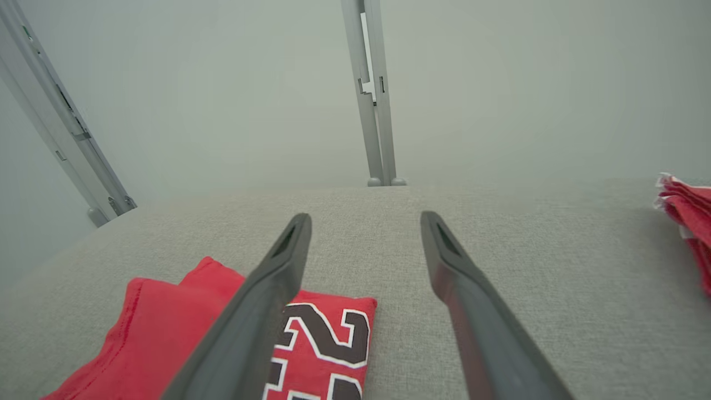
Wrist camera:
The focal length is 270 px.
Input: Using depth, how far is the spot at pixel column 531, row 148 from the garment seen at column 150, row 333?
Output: 75.0 cm.
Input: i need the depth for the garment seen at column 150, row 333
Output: 20.5 cm.
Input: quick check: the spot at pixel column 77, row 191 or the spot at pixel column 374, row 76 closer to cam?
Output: The spot at pixel column 374, row 76.
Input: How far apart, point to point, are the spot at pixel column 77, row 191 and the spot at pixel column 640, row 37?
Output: 165.1 cm.
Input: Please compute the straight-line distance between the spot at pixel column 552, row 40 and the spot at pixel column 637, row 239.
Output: 46.0 cm.
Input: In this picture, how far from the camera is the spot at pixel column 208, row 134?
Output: 84.5 cm.
